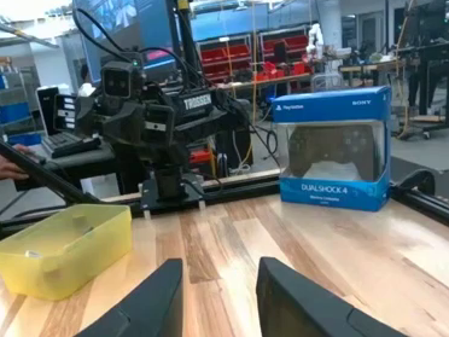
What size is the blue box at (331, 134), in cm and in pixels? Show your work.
Actual size ≈ 18.5 cm
Endpoints: (331, 91), (331, 207)
Apparent size = 207 − 91 = 116 px
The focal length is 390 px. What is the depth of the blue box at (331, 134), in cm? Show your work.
Distance = focal length × actual size ÷ apparent size = 390 × 18.5 ÷ 116 = 62.2 cm
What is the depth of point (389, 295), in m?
0.40
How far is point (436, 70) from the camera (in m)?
4.30
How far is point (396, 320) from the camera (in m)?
0.36
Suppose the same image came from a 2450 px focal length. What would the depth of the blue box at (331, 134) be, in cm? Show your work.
Distance = focal length × actual size ÷ apparent size = 2450 × 18.5 ÷ 116 = 390.7 cm
